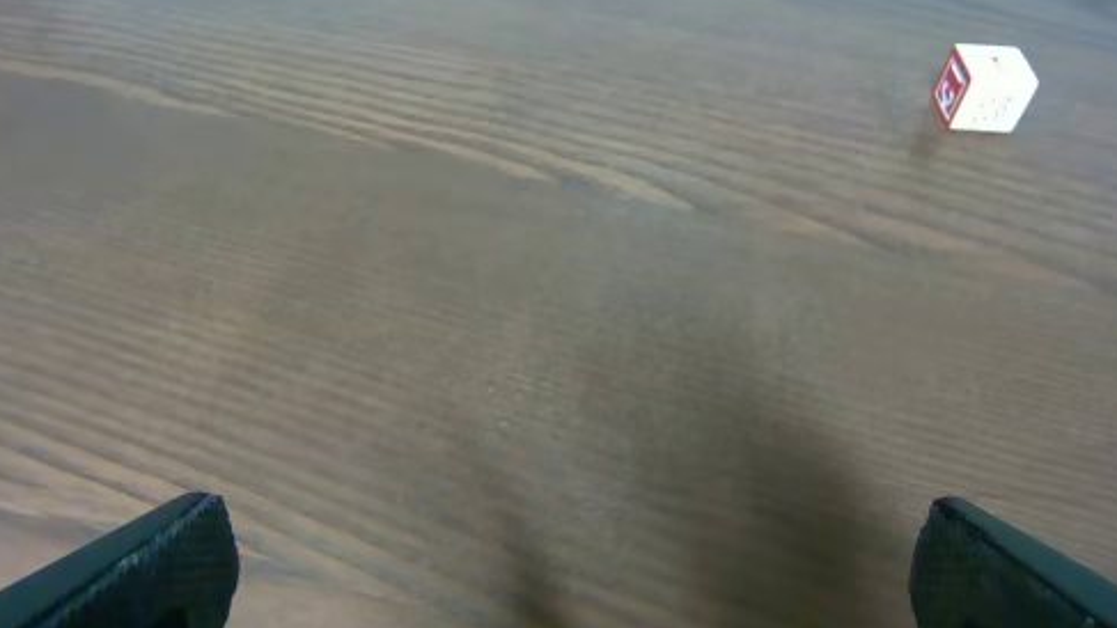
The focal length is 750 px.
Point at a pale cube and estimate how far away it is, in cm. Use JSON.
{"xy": [985, 90], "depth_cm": 33.7}
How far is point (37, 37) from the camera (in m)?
0.386
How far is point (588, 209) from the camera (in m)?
0.310
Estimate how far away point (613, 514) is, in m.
0.224
